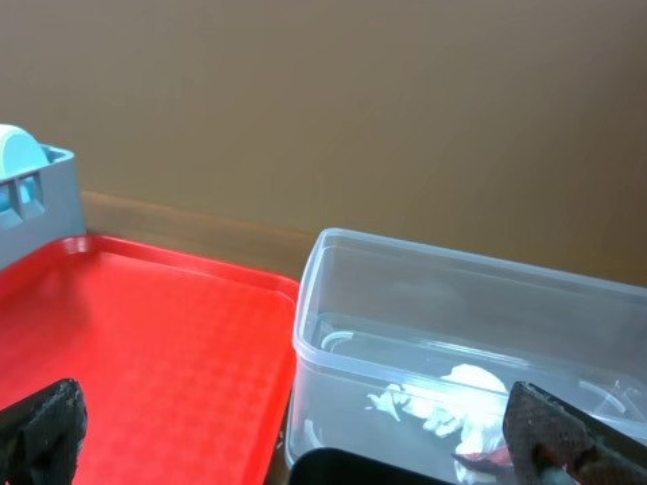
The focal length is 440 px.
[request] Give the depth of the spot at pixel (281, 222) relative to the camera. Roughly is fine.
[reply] About 0.64m.
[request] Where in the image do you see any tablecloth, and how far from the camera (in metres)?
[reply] Tablecloth not visible.
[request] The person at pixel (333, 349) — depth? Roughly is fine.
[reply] Not in view.
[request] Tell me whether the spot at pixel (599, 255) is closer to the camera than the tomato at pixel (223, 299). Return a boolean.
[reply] Tomato not found.
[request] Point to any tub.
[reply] (461, 338)
